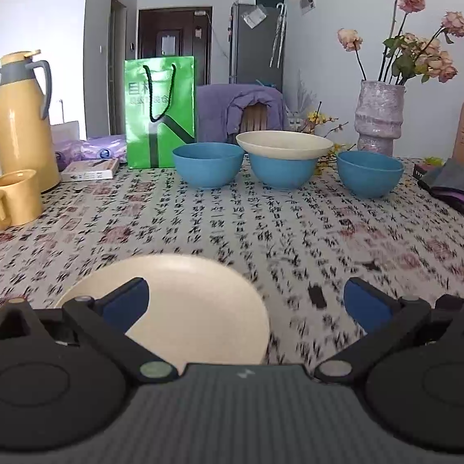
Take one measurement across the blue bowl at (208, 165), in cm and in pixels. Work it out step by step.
Real span ≈ 12.6 cm
Edge pixels: (174, 165), (241, 165)
Apparent span = 241 − 174 = 67 px
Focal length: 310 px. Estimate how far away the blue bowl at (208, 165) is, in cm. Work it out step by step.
Distance = focal length × real span / apparent span = 310 × 12.6 / 67 = 58.3 cm
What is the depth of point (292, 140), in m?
0.677
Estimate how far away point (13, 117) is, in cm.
47.1
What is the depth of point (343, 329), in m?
0.273
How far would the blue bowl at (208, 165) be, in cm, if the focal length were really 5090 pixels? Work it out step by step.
Distance = focal length × real span / apparent span = 5090 × 12.6 / 67 = 957.2 cm
